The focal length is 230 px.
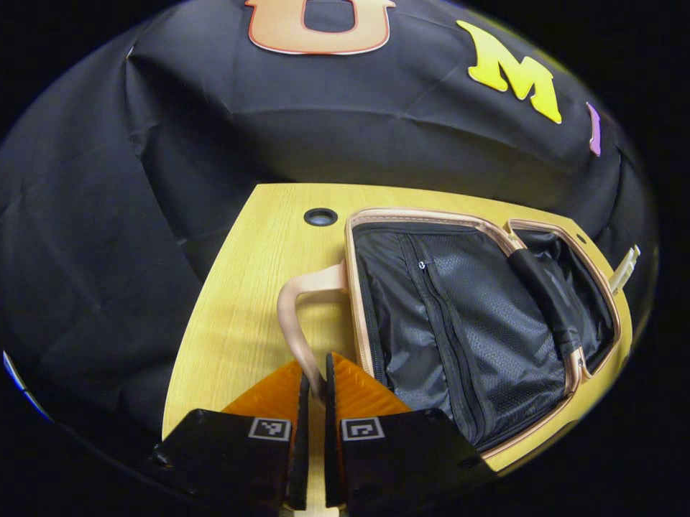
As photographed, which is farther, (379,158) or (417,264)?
(379,158)

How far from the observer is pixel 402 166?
16.05 inches

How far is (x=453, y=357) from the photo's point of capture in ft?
0.507

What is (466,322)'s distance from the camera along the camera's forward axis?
18.1 cm

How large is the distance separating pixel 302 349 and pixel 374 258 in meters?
0.132

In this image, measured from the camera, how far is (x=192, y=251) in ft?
1.451

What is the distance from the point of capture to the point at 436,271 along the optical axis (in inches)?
8.82

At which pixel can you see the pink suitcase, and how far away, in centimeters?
(361, 301), 17.3 centimeters

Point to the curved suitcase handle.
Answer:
(290,316)

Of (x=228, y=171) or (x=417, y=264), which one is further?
(x=228, y=171)

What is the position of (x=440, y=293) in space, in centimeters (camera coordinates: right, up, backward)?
(9.2, -3.7, -20.2)

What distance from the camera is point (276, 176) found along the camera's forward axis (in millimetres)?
410

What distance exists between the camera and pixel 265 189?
0.395m

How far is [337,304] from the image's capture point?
227mm

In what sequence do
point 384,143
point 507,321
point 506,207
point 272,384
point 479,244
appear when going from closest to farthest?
point 272,384, point 507,321, point 479,244, point 384,143, point 506,207

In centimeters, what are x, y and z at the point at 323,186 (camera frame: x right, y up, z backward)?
(-3.9, 15.8, -41.6)

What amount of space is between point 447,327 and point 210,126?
0.495 m

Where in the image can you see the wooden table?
(238, 309)

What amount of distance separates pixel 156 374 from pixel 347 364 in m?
0.613

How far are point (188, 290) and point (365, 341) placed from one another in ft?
1.574
